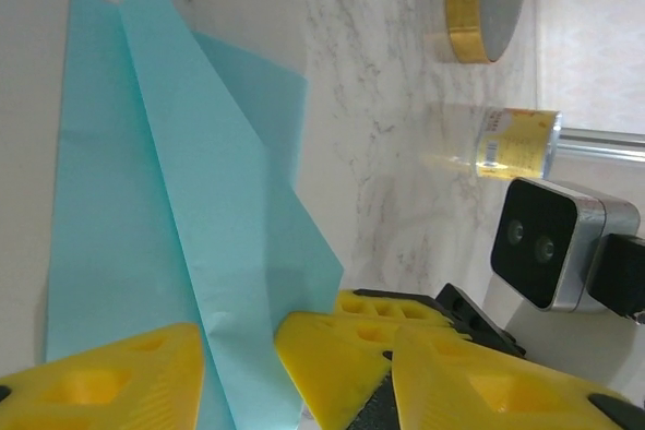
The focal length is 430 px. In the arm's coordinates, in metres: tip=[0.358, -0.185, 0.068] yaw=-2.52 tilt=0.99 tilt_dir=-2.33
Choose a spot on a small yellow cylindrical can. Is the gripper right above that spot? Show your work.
Small yellow cylindrical can: pixel (515, 142)
Spot straight below the gripper: (136, 274)
Error right in the picture ≈ 0.384 m
Error up in the picture ≈ -0.017 m (as if seen from straight overhead; perspective puts the point's pixel above the landing spot)
Picture right, in the arm's axes = (cos(yaw), sin(yaw)) = (cos(-2.52), sin(-2.52)) = (-0.813, -0.582)
Picture up, in the arm's axes = (-sin(yaw), cos(yaw)) = (0.582, -0.813)
Move = error right * picture right + error up * picture up = 0.384 * (-0.813, -0.582) + (-0.017) * (0.582, -0.813) = (-0.322, -0.210) m
New position = tip + move = (0.358, -0.185) + (-0.322, -0.210) = (0.036, -0.395) m
Length of the move = sqrt((-0.322)^2 + (-0.210)^2) = 0.384 m
Lined up (within 0.02 m)? 0.384 >= 0.02, so no
